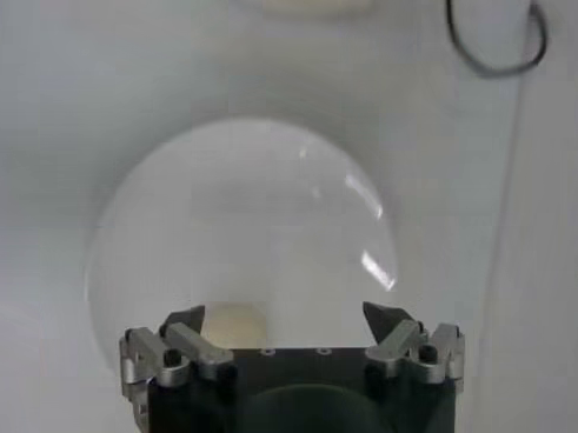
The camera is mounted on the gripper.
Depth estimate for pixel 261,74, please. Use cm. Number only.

39.4

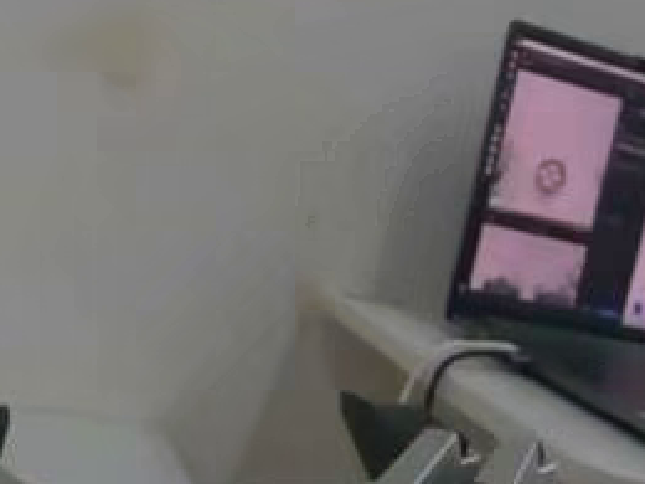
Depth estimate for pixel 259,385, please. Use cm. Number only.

76.9

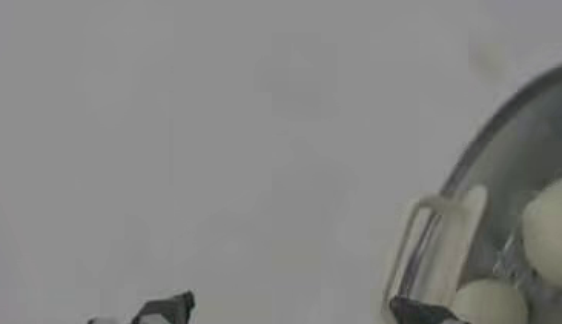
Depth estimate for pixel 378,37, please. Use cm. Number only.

70.0

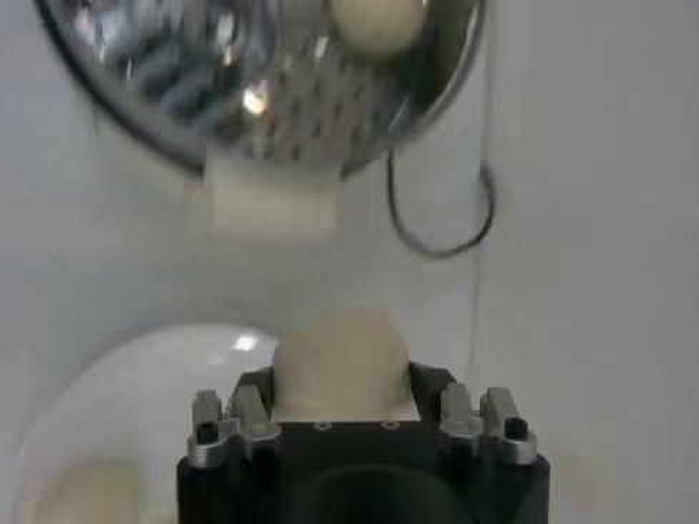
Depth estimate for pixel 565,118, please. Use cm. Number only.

52.8

